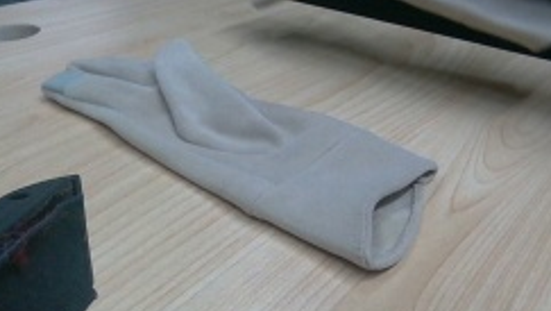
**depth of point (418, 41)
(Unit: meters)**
0.418 meters.

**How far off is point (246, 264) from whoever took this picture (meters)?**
0.188 meters.

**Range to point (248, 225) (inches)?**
8.2 inches.

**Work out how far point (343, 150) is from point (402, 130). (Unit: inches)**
1.8 inches.

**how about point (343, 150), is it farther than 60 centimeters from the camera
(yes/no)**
No.

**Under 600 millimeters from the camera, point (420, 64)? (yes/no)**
Yes.

